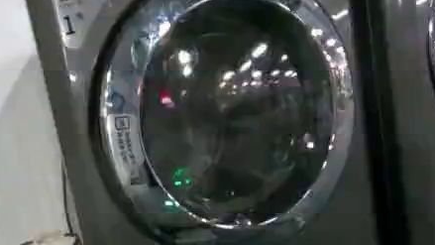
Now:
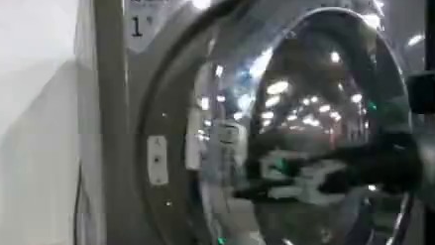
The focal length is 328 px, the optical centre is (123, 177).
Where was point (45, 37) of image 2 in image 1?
[4, 36]
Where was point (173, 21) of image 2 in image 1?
[103, 13]
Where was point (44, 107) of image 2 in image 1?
[16, 105]
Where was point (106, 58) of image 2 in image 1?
[47, 59]
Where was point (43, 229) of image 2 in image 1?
[37, 220]
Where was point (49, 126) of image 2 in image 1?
[24, 122]
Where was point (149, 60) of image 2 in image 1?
[86, 55]
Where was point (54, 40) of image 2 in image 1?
[14, 37]
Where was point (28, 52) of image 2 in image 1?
out of view
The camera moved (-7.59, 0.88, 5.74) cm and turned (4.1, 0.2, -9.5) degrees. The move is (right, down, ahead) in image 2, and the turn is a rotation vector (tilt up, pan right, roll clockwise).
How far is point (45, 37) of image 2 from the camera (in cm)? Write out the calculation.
In image 1: (4, 36)
Lens distortion: small
Without the rotation = (4, 36) rotated by (-4.1, -0.2, 9.5) degrees = (29, 46)
Parallax in x = 29 - 45 = -16 px
Pixels from centre = 29 - 123 = -94 px
Depth = (focal length · move right - pixels from centre · move ahead) / parallax = (328 · (-7.59) - (-94) · 5.74) / (-16) = (-2489.52 - (-539.56)) / (-16) = -1949.96 / (-16) = 121.9 cm
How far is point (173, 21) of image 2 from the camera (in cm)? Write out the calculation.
In image 1: (103, 13)
Lens distortion: small
Without the rotation = (103, 13) rotated by (-4.1, -0.2, 9.5) degrees = (127, 40)
Parallax in x = 127 - 173 = -46 px
Pixels from centre = 127 - 123 = 4 px
Depth = (focal length · move right - pixels from centre · move ahead) / parallax = (328 · (-7.59) - 4 · 5.74) / (-46) = (-2489.52 - 22.96) / (-46) = -2512.48 / (-46) = 54.6 cm
